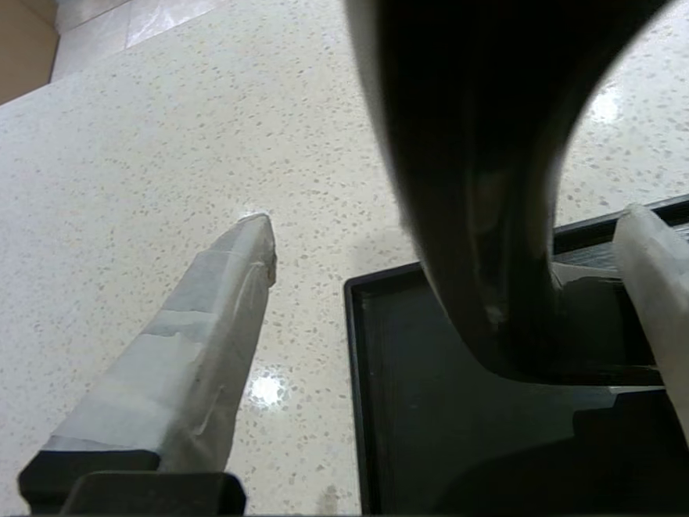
Operator: What is the distance between the camera and the point at (210,156)?
Robot: 16 inches
Operator: Out of the point at (35,320) and the point at (667,145), which is closer in?
Robot: The point at (667,145)
Operator: If I'm looking through this camera, how far away is the point at (615,95)?
Robot: 11 inches
Operator: Where along the depth axis is the point at (261,464), counting from the camera?
Robot: 11 inches
